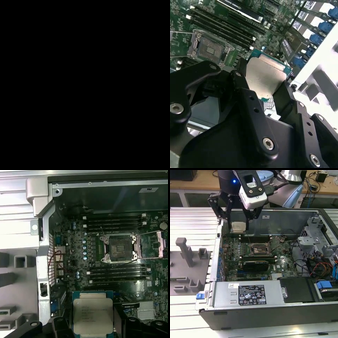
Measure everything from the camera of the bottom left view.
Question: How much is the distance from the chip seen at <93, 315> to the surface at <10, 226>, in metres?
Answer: Around 0.342 m.

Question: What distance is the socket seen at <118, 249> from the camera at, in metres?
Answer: Around 0.354 m.

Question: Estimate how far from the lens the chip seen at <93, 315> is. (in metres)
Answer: Around 0.143 m.

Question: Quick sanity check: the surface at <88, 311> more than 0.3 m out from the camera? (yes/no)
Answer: No.

